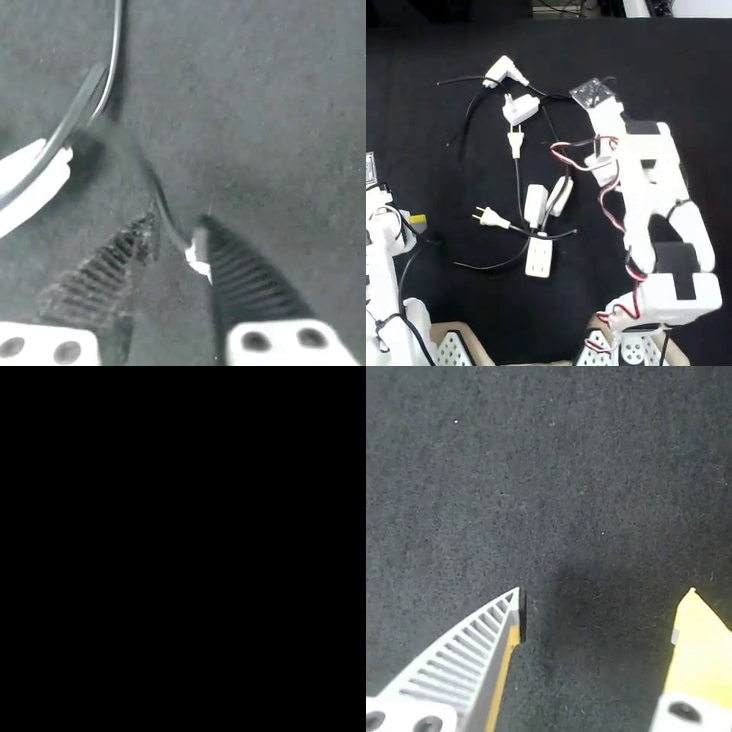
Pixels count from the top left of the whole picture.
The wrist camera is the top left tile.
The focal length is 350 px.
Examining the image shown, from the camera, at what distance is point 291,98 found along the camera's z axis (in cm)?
14.7

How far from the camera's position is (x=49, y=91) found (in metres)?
0.139

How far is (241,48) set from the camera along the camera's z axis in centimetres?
14.0

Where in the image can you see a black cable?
[162,201]

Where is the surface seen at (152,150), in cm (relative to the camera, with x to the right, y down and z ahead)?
(-1.3, -1.4, 14.9)

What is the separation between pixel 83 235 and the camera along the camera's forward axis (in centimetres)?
15.7

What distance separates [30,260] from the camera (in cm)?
15.9

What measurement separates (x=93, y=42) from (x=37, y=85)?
28 mm

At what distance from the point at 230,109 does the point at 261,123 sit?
15 mm

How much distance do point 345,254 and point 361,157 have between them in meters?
0.048

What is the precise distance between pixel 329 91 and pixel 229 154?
5.0cm

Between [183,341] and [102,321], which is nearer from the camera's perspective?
[102,321]

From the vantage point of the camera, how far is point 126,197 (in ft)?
0.504

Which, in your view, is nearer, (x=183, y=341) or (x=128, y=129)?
(x=128, y=129)

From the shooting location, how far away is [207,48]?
5.47 inches

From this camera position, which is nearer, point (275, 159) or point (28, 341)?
point (28, 341)

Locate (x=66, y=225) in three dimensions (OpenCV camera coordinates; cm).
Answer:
(-5.2, 1.9, 15.5)

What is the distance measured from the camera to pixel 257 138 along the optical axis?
5.95 inches
